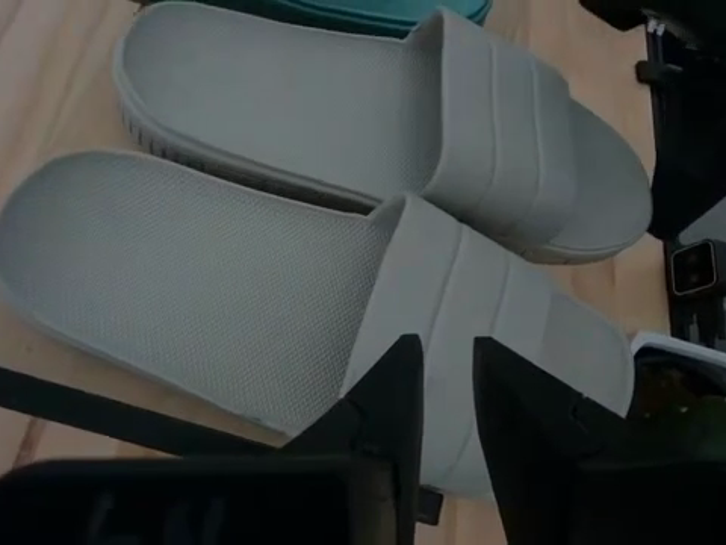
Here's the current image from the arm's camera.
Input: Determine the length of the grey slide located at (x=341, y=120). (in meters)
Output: 0.259
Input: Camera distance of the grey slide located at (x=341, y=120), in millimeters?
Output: 230
